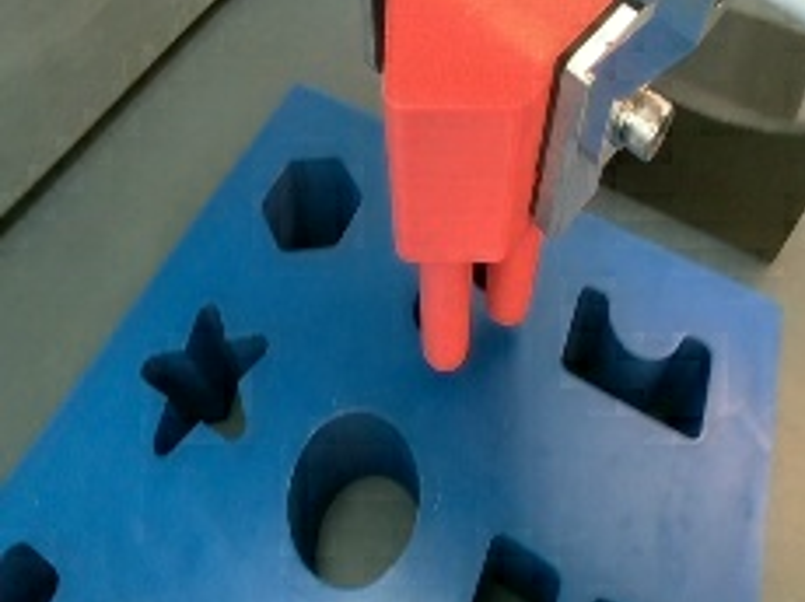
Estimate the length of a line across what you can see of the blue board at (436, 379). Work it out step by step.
Real size ≈ 24.9 cm
Edge pixels: (85, 379), (775, 379)
Size in pixels = 775 - 85 = 690 px
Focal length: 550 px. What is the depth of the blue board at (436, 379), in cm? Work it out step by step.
Distance = focal length · real size / size in pixels = 550 · 24.9 / 690 = 19.8 cm
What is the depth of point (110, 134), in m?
0.325
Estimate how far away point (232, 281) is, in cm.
21.7
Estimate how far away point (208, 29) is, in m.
0.369
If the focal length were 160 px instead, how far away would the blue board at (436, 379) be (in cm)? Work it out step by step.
Distance = focal length · real size / size in pixels = 160 · 24.9 / 690 = 5.8 cm
